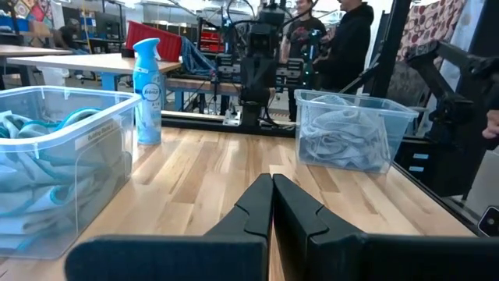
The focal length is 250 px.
Before I do anything, I need to know how wide the grey cloth at x=344, y=143 is.
18.7cm
Estimate depth: the grey cloth at x=344, y=143.
57.5cm
